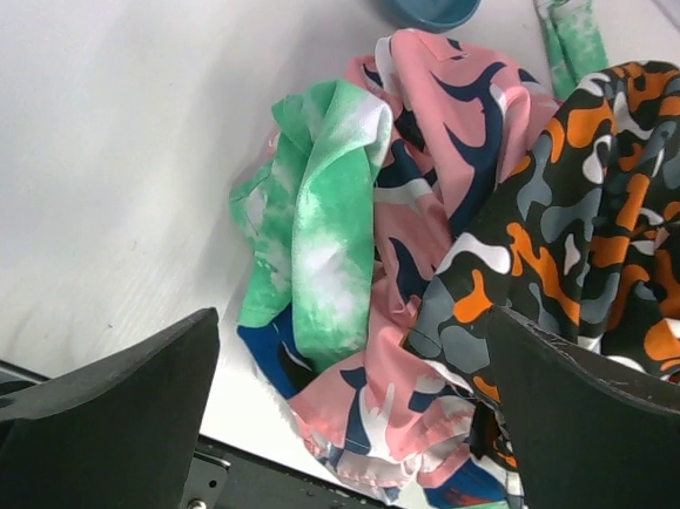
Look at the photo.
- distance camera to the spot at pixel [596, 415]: 8 cm
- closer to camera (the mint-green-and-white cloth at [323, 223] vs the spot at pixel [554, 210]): the spot at pixel [554, 210]
